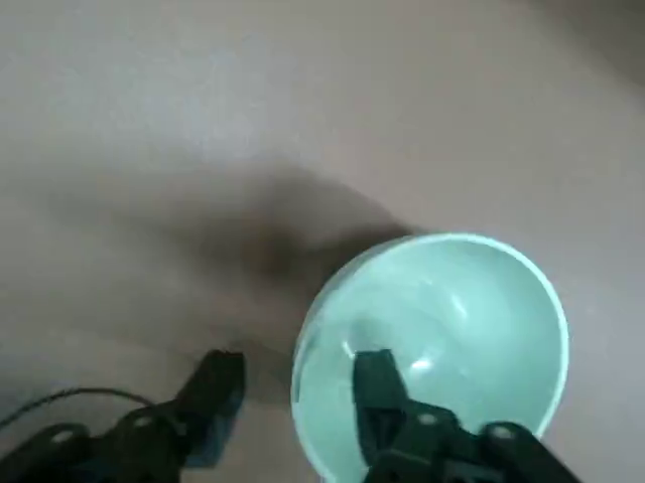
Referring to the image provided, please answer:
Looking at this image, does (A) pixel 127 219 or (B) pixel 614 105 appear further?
(B) pixel 614 105

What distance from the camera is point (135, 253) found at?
17.7 cm

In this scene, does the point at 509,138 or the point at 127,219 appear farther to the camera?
the point at 509,138

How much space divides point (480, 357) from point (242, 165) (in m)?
0.14

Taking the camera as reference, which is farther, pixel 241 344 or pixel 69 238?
pixel 241 344

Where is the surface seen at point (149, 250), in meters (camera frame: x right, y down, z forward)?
(-0.081, 0.002, 0.178)

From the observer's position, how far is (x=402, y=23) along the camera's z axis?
0.18 metres

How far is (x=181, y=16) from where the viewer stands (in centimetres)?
16.5

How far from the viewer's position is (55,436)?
0.09 m

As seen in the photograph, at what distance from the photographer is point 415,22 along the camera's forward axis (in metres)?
0.19

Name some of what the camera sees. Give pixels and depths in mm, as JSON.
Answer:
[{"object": "green bowl", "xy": [433, 347], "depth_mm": 192}]

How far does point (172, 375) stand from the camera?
190 mm

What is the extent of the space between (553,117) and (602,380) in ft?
0.57

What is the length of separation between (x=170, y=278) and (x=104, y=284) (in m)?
0.03

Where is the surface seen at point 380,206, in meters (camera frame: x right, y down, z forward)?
(0.028, -0.020, 0.198)

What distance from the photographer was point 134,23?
0.530 ft

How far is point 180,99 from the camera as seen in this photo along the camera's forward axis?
0.17 metres

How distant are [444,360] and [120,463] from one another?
148 mm
